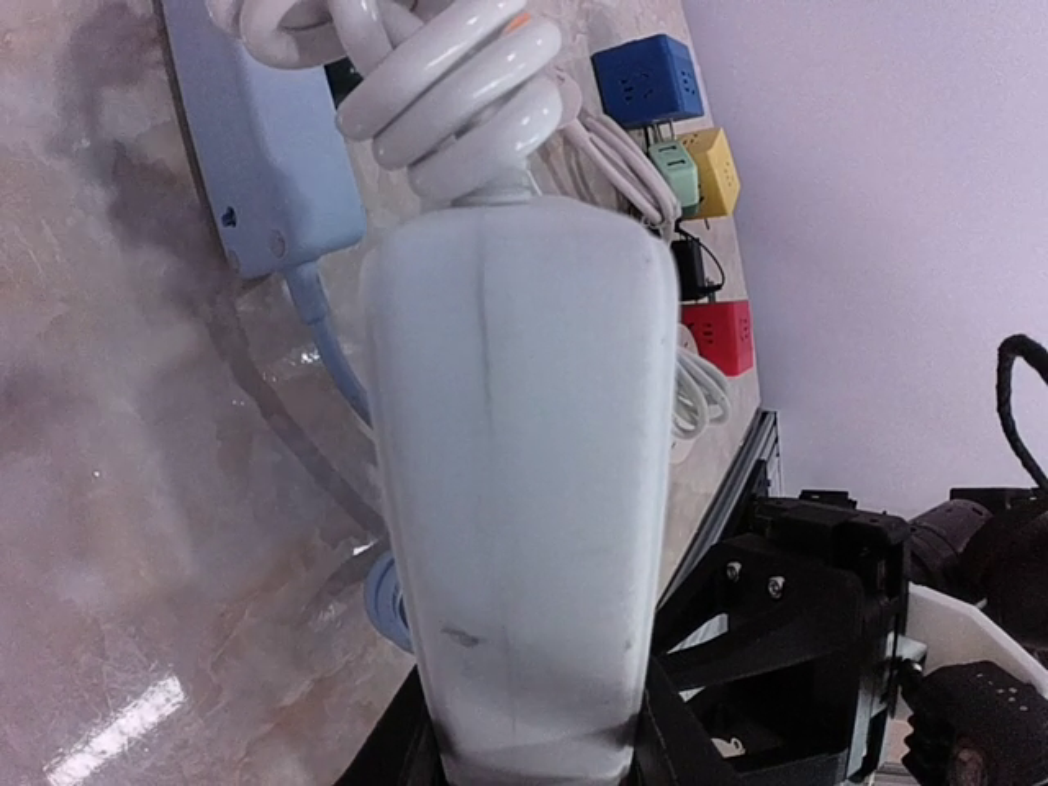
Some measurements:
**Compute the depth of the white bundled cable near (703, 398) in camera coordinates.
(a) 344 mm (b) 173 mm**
a

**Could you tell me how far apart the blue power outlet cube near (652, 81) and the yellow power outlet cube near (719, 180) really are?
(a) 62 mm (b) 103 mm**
b

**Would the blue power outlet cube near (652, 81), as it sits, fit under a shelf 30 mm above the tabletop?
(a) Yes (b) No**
b

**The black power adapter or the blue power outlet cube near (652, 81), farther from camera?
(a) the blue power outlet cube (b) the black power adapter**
b

